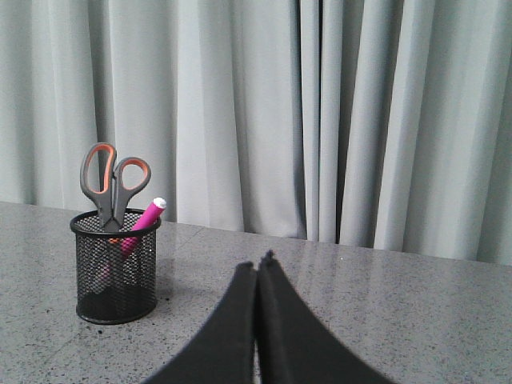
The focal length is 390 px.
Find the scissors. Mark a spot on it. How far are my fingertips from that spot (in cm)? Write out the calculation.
Where the fingertips would meet: at (261, 290), depth: about 11.7 cm
Scissors: at (110, 204), depth: about 43.8 cm
Forward = object depth - fingertip depth = 43.8 - 11.7 = 32.1 cm
Right of the fingertips: about -16.6 cm
Down from the fingertips: about -0.9 cm
Total distance = sqrt(forward^2 + right^2 + down^2) = sqrt(32.1^2 + (-16.6)^2 + (-0.9)^2) = 36.1 cm
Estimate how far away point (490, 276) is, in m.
0.57
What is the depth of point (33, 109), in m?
0.79
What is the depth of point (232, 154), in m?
0.70
